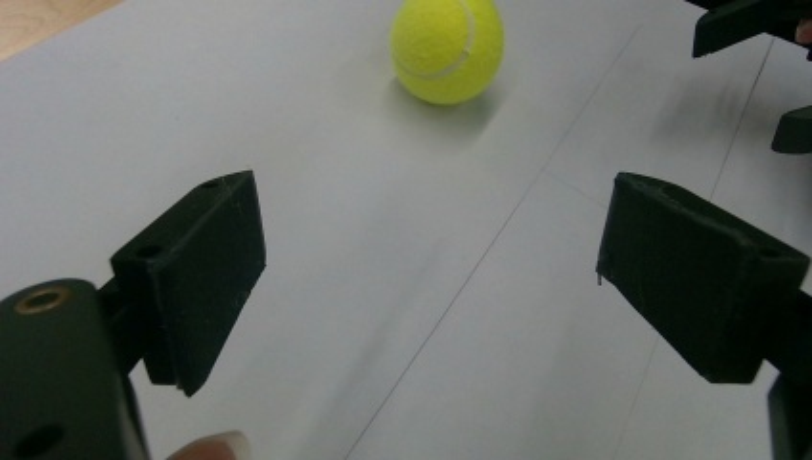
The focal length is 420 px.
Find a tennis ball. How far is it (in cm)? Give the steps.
Position in the image: (447, 39)
Edge pixels: (391, 52), (500, 52)
Apparent span = 500 − 391 = 109 px
Physical span ≈ 6.0 cm
Distance = focal length × physical span / apparent span = 420 × 6.0 / 109 = 23.1 cm
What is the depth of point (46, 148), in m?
0.221
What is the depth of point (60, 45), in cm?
26.0
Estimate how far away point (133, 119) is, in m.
0.236
